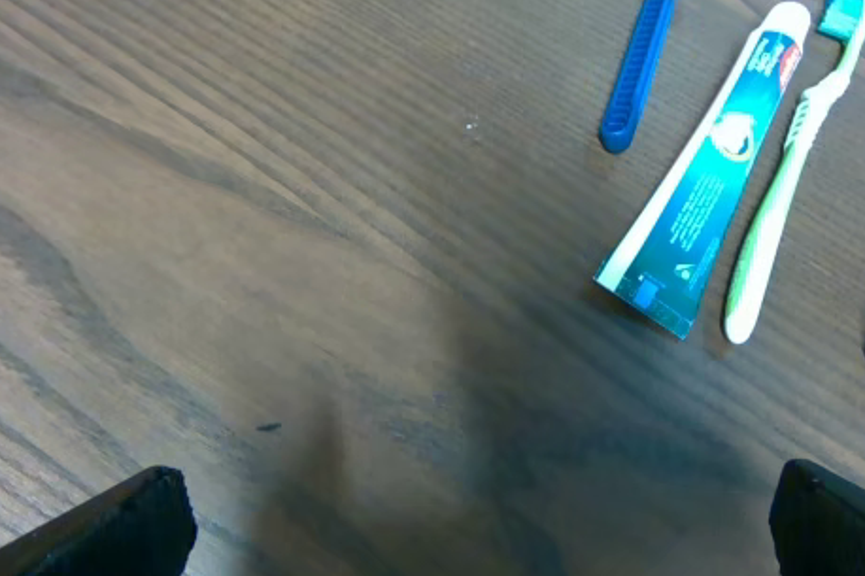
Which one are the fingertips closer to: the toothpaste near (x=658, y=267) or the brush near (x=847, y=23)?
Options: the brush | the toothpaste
the toothpaste

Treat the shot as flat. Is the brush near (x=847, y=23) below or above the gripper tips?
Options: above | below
above

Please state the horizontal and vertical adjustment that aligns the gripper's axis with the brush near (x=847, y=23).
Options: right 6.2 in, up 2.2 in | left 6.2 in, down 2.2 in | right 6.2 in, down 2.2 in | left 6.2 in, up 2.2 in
right 6.2 in, up 2.2 in

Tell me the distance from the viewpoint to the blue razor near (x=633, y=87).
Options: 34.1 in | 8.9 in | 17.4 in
8.9 in

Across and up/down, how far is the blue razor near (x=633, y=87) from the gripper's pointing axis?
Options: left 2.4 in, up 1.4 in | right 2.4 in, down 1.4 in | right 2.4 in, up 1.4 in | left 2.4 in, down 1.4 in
right 2.4 in, up 1.4 in

